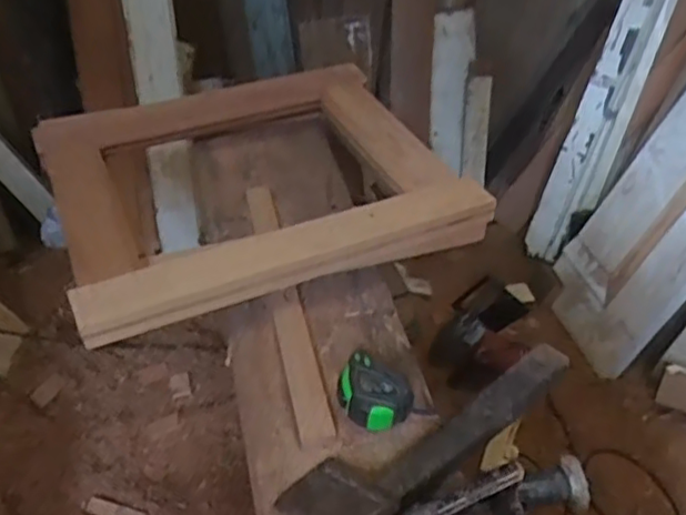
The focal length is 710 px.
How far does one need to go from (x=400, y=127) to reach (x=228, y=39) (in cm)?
87.7

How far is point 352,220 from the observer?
80.2cm

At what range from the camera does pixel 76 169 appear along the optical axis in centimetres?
88.6

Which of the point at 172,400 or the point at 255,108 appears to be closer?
the point at 255,108

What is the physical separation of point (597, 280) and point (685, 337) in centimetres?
24.2

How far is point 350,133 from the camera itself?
974 millimetres

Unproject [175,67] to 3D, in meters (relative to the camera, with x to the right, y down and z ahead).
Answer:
(-0.328, -0.374, 1.385)

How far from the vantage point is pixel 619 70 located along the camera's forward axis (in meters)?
1.776

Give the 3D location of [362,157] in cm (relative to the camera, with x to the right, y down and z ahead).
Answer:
(2.7, -13.7, 96.5)

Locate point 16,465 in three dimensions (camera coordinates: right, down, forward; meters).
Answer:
(-0.573, 0.365, 1.237)

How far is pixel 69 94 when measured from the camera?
161.4 cm

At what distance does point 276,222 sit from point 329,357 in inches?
8.31

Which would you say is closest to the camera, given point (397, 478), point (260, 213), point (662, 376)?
point (397, 478)

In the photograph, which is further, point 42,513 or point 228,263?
point 42,513

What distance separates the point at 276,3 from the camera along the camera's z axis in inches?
62.46

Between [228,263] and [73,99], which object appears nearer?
[228,263]

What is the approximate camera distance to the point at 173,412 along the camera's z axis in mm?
1325

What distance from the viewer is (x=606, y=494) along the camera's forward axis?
1.492 m

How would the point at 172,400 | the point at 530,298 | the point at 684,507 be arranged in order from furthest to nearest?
1. the point at 530,298
2. the point at 684,507
3. the point at 172,400

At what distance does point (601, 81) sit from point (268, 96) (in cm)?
108.0

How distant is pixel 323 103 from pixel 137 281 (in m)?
0.399

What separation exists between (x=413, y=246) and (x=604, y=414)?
3.426 ft

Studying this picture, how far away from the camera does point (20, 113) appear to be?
160.5 centimetres
